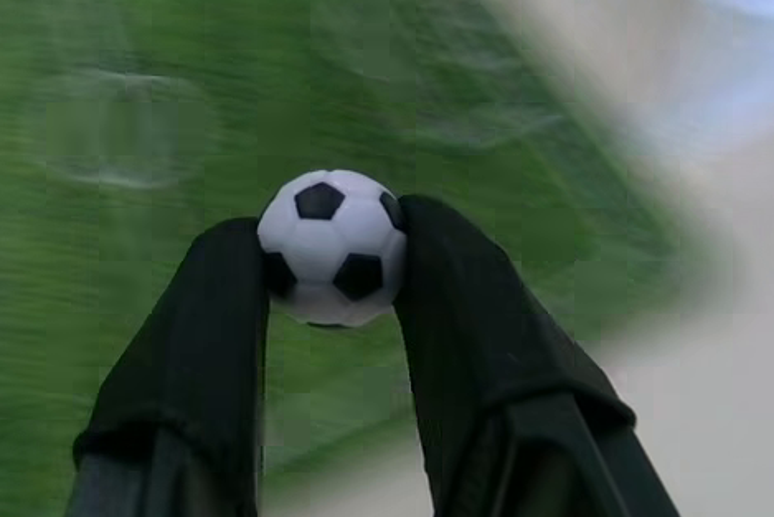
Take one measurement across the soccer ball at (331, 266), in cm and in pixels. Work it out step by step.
True size ≈ 2.2 cm
Endpoints: (331, 170), (331, 326)
Apparent size = 326 - 170 = 156 px
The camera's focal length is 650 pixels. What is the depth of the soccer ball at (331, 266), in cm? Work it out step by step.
Distance from the camera = focal length × true size / apparent size = 650 × 2.2 / 156 = 9.2 cm
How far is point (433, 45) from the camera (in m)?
0.19
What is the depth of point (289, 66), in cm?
19.2
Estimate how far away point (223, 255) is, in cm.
8.1
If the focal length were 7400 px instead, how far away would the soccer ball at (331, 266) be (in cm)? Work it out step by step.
Distance from the camera = focal length × true size / apparent size = 7400 × 2.2 / 156 = 104.4 cm
